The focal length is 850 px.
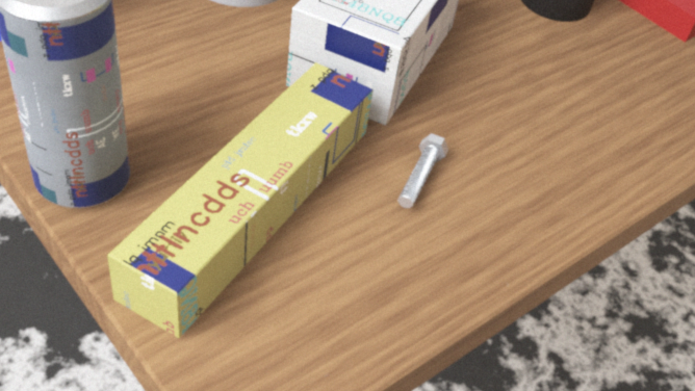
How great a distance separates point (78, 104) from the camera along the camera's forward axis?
1.395 ft

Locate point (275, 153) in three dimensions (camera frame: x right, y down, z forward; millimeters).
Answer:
(-40, -23, 476)

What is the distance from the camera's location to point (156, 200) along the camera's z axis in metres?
0.494

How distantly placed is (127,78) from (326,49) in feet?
0.437

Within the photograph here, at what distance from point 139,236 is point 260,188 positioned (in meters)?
0.069

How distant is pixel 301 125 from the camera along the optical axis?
495 millimetres

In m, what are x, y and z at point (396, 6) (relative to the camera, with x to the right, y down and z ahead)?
(0.032, -0.120, 0.544)

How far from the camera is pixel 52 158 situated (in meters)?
0.450

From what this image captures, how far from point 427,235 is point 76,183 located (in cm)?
19.8

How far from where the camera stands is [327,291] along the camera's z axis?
46.3cm

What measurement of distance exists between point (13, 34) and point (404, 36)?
22.8 cm

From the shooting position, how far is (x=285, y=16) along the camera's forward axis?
0.630m

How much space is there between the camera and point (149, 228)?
16.92 inches

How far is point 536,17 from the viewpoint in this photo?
66.9 centimetres
